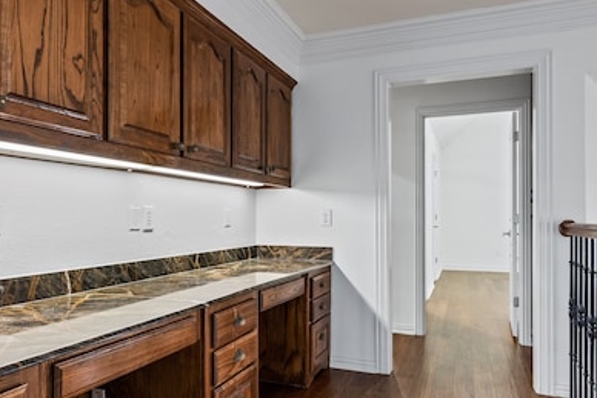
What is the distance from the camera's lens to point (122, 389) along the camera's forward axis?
6.00 feet

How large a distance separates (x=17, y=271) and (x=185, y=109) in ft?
3.22

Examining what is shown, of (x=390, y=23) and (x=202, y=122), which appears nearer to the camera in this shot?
(x=202, y=122)

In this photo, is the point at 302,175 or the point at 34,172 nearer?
the point at 34,172

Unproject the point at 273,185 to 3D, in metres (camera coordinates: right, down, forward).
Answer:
(-0.18, -0.09, 3.15)

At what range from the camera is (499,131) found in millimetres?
8687

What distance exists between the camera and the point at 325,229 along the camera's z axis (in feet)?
10.9

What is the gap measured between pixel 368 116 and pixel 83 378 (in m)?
2.60

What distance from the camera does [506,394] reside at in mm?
2763

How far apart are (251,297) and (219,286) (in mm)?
158

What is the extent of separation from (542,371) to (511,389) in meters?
0.22

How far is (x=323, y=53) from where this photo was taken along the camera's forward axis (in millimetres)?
3418

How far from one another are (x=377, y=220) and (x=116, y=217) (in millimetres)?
1801

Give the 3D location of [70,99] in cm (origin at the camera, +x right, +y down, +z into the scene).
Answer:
(-76, -33, 152)

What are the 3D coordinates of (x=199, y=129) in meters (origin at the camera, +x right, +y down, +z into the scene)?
(-0.49, -0.34, 2.24)

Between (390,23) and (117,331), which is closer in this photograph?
(117,331)

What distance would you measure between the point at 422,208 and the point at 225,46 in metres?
2.55

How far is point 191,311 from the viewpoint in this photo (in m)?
1.63

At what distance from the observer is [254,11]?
2.79 meters

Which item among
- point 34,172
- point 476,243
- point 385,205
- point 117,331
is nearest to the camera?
point 117,331

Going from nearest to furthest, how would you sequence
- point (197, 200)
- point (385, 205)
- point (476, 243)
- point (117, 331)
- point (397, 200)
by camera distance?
point (117, 331) < point (197, 200) < point (385, 205) < point (397, 200) < point (476, 243)

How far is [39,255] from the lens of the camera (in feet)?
5.60

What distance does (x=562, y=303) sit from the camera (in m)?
2.80
